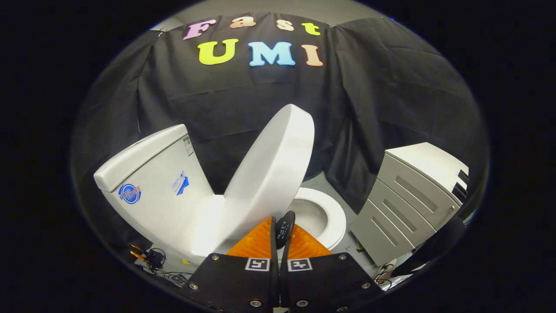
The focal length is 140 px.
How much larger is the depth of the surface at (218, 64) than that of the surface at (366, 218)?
Roughly 209 mm.
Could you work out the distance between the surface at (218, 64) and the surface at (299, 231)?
About 1176 mm apart.
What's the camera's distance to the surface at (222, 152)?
That's 977 mm.
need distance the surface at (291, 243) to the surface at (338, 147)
Best guess: 1186 mm.
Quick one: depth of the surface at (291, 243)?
It's roughly 94 mm from the lens.
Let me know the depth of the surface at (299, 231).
Its depth is about 113 mm.
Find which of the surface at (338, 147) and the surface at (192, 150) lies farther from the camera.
My answer is the surface at (338, 147).
